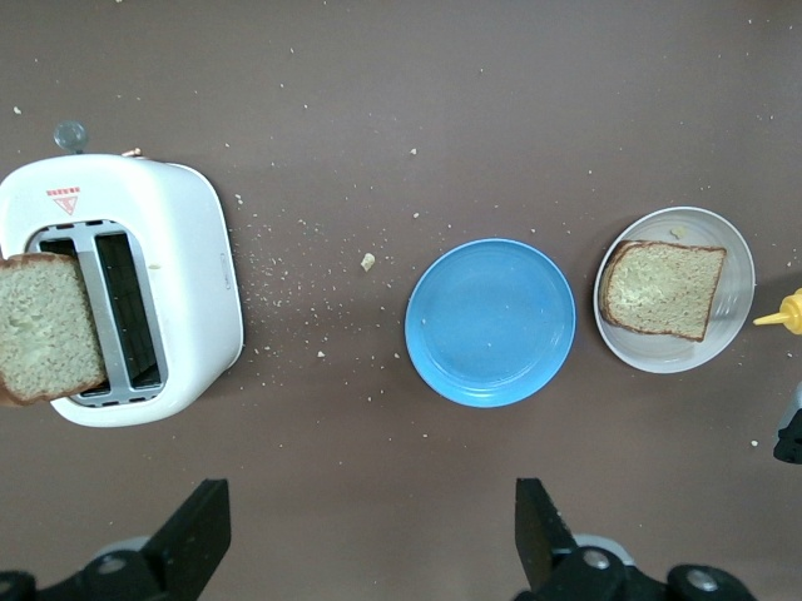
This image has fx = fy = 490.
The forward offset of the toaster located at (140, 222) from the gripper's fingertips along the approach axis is 8.6in.
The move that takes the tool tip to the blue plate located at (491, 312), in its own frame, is 4.4in right, 0.7in up and 16.1in forward.
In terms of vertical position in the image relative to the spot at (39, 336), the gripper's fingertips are further down.
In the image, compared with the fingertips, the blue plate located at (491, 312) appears higher.
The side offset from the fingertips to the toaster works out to 7.7in left.
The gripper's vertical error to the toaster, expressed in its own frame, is 4.3in up.
